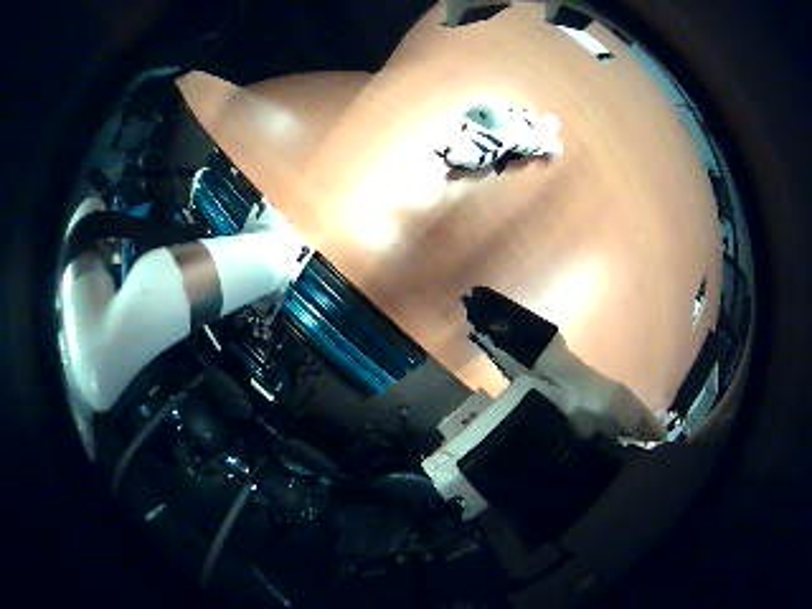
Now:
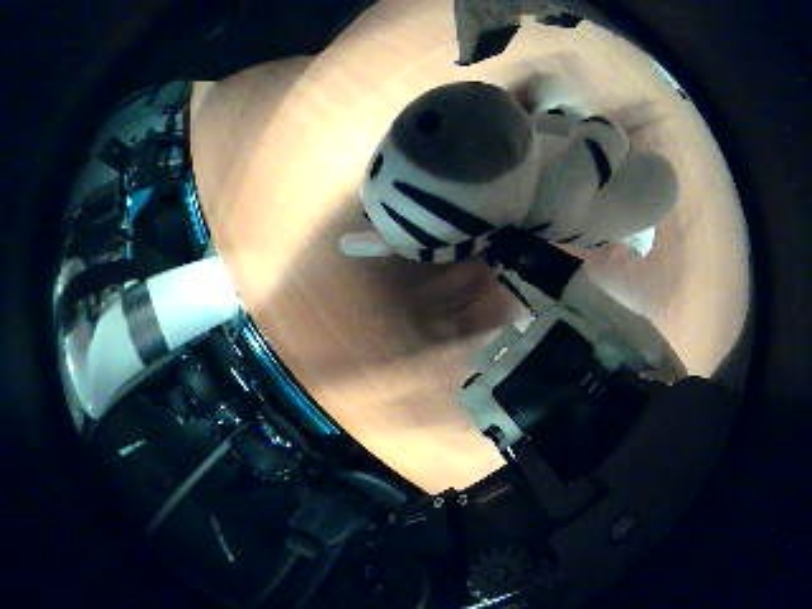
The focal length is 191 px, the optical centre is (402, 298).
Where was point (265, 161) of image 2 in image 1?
[348, 134]
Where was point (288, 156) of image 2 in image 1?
[372, 130]
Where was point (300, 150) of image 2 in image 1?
[383, 128]
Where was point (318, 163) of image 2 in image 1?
[399, 134]
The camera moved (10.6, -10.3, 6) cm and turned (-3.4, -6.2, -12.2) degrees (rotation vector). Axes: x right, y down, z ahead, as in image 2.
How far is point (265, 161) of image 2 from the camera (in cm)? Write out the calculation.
In image 1: (348, 134)
Lens distortion: too large to triangulate
Depth ~ 10.6 cm
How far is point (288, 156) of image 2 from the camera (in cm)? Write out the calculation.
In image 1: (372, 130)
Lens distortion: too large to triangulate
Depth ~ 9.9 cm
